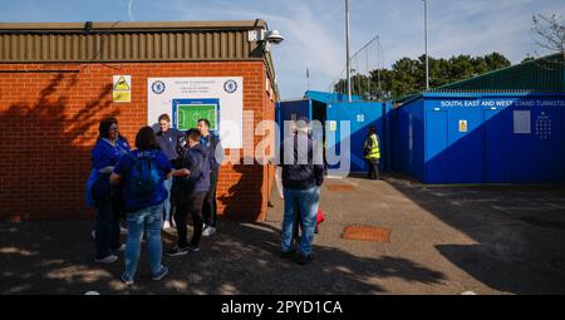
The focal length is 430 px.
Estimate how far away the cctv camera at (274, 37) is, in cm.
716.4
